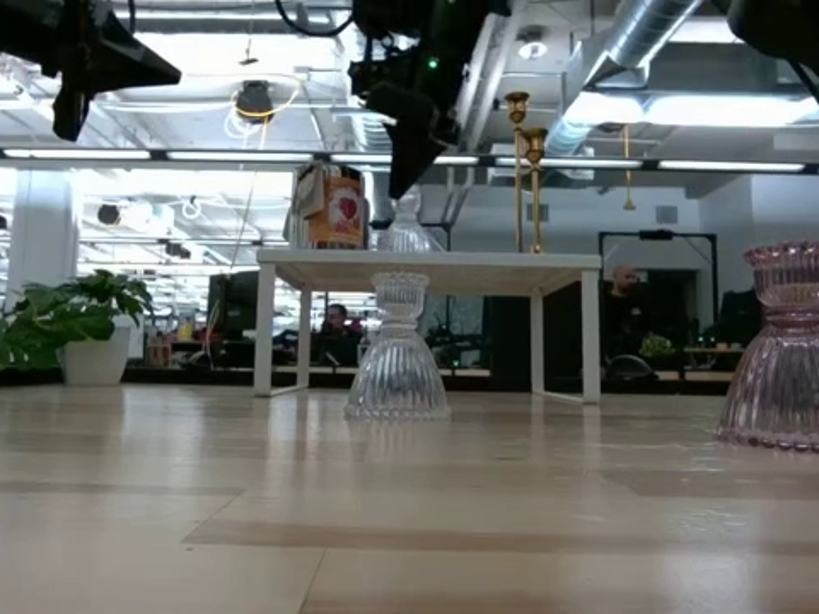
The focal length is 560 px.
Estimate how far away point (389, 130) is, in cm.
54.9
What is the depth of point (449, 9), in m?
0.520
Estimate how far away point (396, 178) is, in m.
0.583
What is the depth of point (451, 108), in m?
0.553
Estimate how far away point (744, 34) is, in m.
0.477
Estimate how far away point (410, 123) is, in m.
0.486
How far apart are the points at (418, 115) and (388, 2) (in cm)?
14.9
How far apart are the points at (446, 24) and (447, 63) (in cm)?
3.4
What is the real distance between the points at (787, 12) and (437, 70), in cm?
27.9
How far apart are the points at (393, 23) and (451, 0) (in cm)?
6.6
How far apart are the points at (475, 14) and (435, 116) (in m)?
0.114
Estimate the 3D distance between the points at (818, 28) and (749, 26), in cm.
5.7
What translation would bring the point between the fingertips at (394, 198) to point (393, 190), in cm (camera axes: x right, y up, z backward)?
-0.2, 0.8, 0.8
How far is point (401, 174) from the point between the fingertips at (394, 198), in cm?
2.9
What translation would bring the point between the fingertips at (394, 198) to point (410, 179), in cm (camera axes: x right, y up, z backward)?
1.6, 1.6, 1.9
